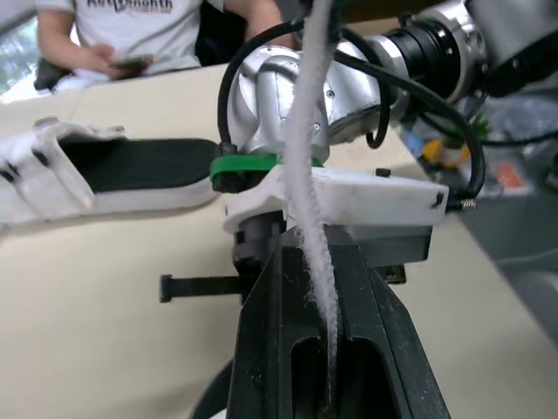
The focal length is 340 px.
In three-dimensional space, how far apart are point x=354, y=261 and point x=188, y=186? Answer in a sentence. A straight line from point x=354, y=261 to point x=188, y=186 would be 9.3 inches long.
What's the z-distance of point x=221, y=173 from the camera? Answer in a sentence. Point x=221, y=173 has a depth from the camera of 6.5 inches.
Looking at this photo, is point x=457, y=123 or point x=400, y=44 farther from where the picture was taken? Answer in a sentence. Between point x=400, y=44 and point x=457, y=123, the one that lies farther from the camera is point x=400, y=44.
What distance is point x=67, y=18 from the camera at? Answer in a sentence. In camera coordinates, point x=67, y=18 has a depth of 34.9 inches.
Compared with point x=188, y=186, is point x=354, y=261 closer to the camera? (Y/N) Y
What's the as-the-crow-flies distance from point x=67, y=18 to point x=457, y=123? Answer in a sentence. Point x=67, y=18 and point x=457, y=123 sit about 42.2 inches from each other.
